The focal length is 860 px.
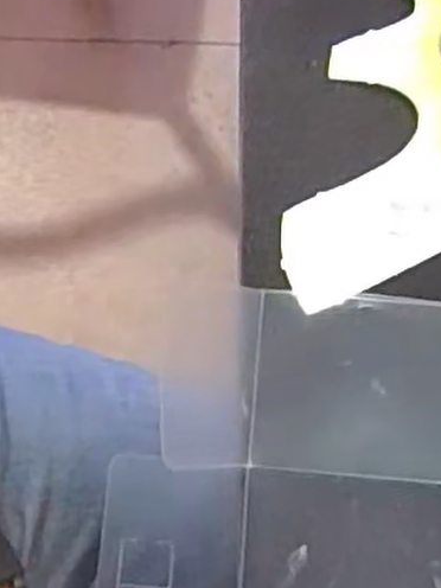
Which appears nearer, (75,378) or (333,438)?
(333,438)

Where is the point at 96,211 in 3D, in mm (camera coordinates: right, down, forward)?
(-161, -107, 1117)

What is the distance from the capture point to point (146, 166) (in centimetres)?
114.6

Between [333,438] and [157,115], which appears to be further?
[157,115]

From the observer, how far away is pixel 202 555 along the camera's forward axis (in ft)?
0.852

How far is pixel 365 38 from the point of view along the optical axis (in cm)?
32.7

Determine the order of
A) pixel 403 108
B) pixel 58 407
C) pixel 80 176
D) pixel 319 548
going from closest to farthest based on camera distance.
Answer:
pixel 319 548 → pixel 403 108 → pixel 58 407 → pixel 80 176

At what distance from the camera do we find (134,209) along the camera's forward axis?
1.118 metres

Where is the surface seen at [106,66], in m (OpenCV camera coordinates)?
(-0.159, -0.314, 1.200)

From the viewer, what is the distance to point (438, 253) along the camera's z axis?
30.0cm

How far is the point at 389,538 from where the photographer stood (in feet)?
0.871

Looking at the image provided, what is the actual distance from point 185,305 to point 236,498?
0.801 metres

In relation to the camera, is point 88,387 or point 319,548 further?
point 88,387

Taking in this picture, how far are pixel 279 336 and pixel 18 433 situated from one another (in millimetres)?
188

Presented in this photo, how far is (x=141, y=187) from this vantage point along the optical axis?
3.715 ft

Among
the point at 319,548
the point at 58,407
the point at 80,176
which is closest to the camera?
the point at 319,548

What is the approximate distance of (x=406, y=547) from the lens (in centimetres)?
26.5

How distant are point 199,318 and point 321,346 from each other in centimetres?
77.8

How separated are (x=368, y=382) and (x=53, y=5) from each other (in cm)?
106.6

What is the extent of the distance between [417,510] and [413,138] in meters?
0.129

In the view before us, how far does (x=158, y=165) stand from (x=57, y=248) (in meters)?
0.175

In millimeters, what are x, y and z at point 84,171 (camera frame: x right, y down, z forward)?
(-181, -163, 1142)

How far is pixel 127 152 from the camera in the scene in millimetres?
1158
